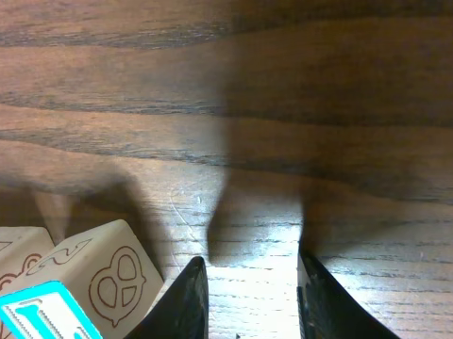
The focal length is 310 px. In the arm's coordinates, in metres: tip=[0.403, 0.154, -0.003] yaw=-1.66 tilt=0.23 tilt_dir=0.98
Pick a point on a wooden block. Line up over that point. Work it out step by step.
Wooden block: at (81, 297)
Spot straight below the gripper: (246, 267)
Offset right in the picture ~ -0.039 m
Offset up in the picture ~ 0.006 m (measured in the arm's xy plane; from this camera angle, the point appears below the landing spot)
Picture right, in the arm's axes = (cos(yaw), sin(yaw)) = (cos(-1.66), sin(-1.66)) = (-0.089, -0.996)
Picture up, in the arm's axes = (-sin(yaw), cos(yaw)) = (0.996, -0.089)
Move = offset right * picture right + offset up * picture up = -0.039 * (-0.089, -0.996) + 0.006 * (0.996, -0.089) = (0.009, 0.038) m
New position = tip + move = (0.403, 0.154) + (0.009, 0.038) = (0.412, 0.192) m
Distance to move = sqrt(0.009**2 + 0.038**2) = 0.039 m
Already lined up (within 0.02 m)? 0.039 >= 0.02, so no
